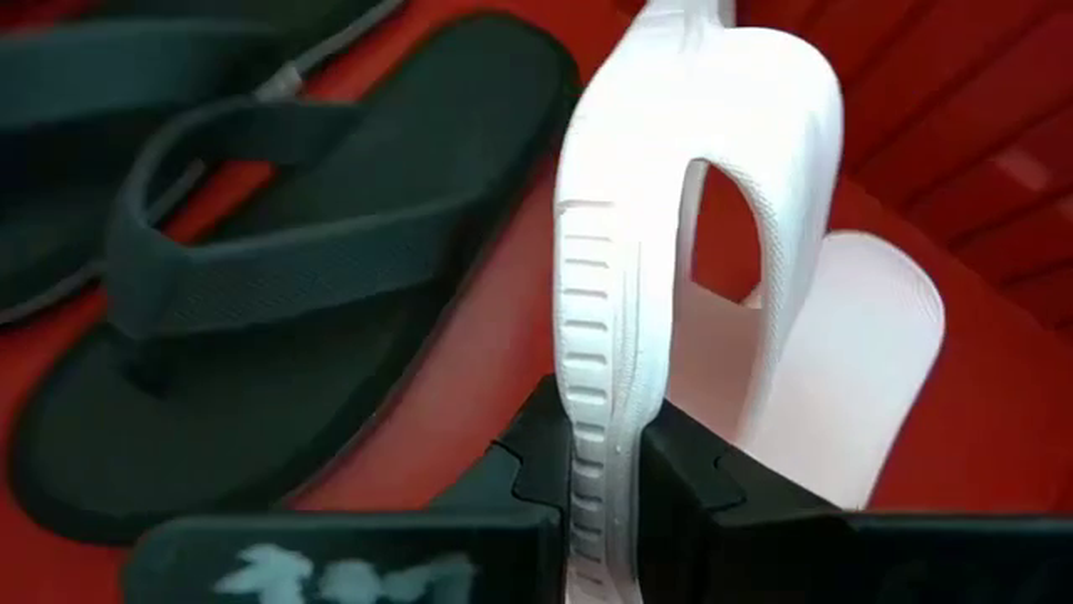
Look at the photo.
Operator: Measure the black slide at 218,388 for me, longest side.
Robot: 9.1 in.
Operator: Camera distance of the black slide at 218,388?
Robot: 7.9 in.
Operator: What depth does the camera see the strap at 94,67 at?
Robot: 7.7 in.
